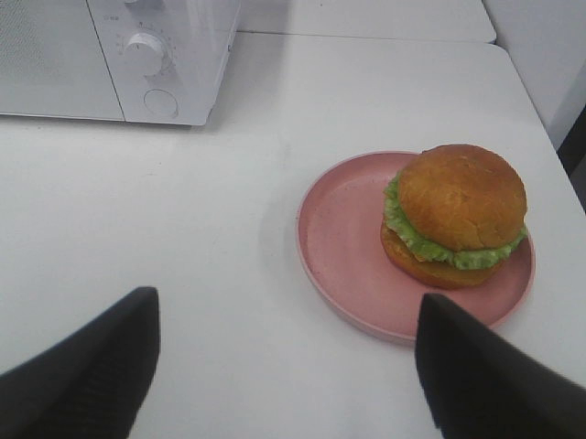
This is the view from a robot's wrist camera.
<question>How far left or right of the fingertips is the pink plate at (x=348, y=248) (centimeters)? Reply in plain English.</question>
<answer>To line the gripper up with the pink plate at (x=348, y=248), it needs to move 5.5 cm to the right.</answer>
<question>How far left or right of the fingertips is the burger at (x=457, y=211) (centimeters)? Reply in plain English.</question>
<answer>To line the gripper up with the burger at (x=457, y=211), it needs to move 12.4 cm to the right.</answer>
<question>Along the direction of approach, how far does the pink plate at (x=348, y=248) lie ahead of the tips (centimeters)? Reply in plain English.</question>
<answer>Moving straight along its axis, the tool tip reaches the level of the pink plate at (x=348, y=248) after 27.1 cm.</answer>
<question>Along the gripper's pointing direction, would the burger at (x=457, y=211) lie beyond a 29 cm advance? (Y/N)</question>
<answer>N</answer>
